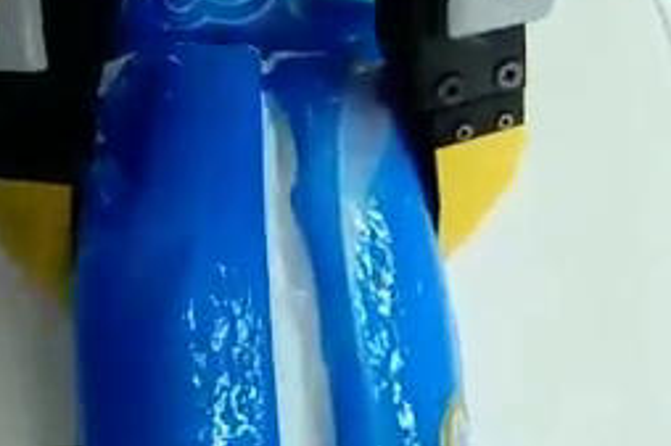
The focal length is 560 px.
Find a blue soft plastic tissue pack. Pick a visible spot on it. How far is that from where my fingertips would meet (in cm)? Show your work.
Where the fingertips would meet: at (319, 426), depth ≈ 12.8 cm
Blue soft plastic tissue pack: at (268, 368), depth ≈ 8.0 cm
Ahead = object depth − fingertip depth = 8.0 − 12.8 = -4.8 cm
Right of the fingertips ≈ -1.2 cm
Down from the fingertips ≈ -3.0 cm
Distance = √(ahead² + right² + down²) = √((-4.8)² + (-1.2)² + (-3.0)²) = 5.8 cm
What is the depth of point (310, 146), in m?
0.101
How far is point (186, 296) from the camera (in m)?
0.084
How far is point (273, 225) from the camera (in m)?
0.093
